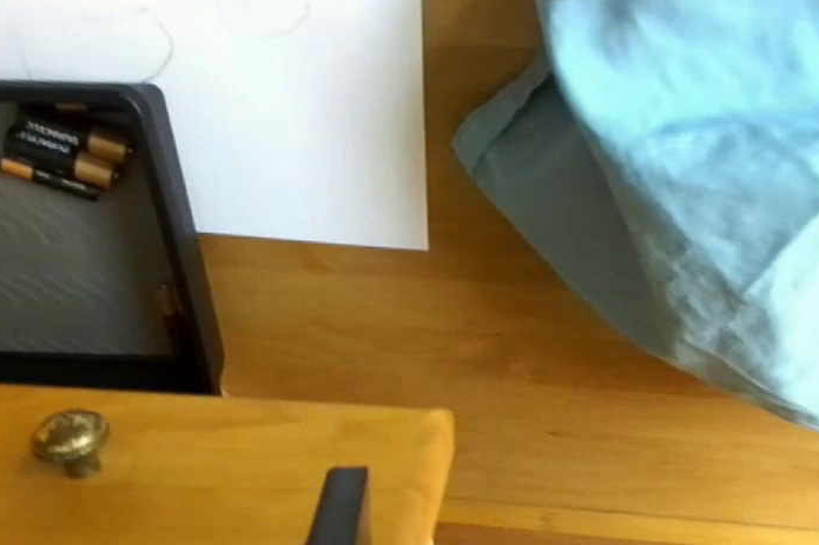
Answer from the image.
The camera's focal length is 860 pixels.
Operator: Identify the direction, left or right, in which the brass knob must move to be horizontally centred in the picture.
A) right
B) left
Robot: A) right
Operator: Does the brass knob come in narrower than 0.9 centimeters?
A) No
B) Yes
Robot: A) No
